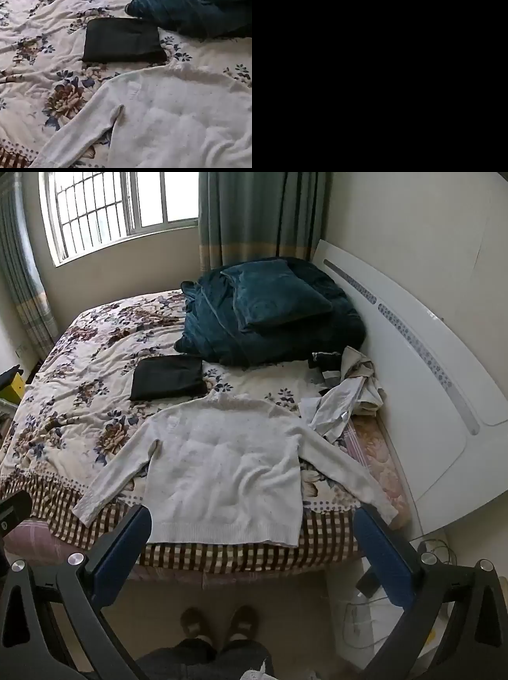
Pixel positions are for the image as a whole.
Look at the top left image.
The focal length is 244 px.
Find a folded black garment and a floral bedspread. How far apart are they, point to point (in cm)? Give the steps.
Folded black garment: at (122, 41), depth ≈ 95.6 cm
Floral bedspread: at (9, 62), depth ≈ 92.8 cm
Gap in the image plane ≈ 49.6 cm
Depth gap = 95.6 - 92.8 = 2.8 cm
Total distance = √(gap in the image plane² + depth gap²) = √(49.6² + 2.8²) = 49.7 cm
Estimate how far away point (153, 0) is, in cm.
105.1
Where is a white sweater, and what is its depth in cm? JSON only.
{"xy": [184, 142], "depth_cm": 73.3}
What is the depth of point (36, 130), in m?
0.763
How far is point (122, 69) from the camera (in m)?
0.907
